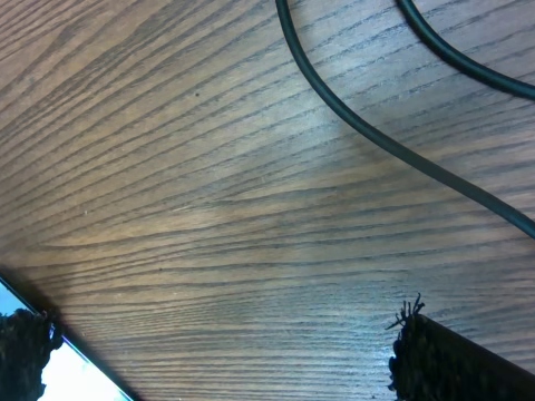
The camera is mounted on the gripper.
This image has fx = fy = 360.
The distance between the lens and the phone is 24.9 centimeters.
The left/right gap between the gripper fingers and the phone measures 10.5 centimeters to the left.
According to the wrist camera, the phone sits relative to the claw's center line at 14.6 centimeters down.
